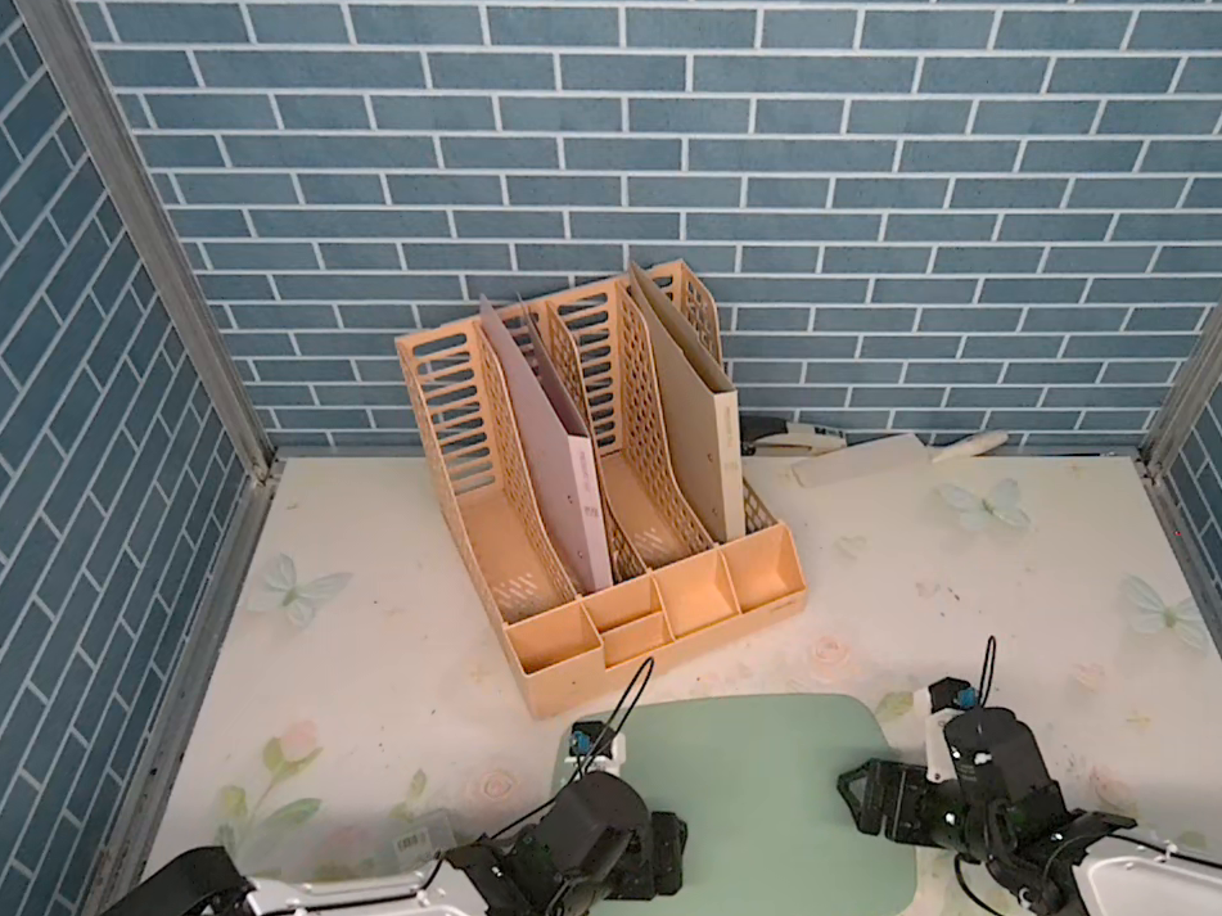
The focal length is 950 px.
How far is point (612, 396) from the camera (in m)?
1.141
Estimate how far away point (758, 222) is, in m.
1.017
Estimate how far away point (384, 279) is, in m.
1.072
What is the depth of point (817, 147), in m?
0.950
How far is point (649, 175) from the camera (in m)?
0.975
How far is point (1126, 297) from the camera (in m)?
1.095
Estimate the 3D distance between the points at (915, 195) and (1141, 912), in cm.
71.6
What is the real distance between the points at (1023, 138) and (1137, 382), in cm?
40.0
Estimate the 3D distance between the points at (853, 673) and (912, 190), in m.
0.515
